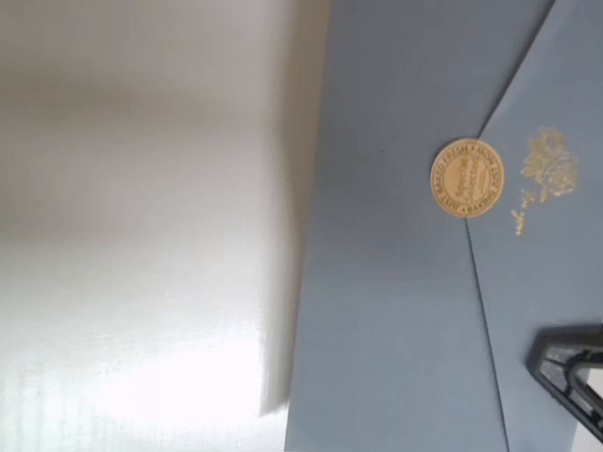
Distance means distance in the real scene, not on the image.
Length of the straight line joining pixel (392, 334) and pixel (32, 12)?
14.5 cm.

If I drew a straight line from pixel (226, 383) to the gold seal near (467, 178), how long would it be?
11.6 cm.

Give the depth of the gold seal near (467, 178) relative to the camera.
15.6 cm.

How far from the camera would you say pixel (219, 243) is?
17.6 cm.

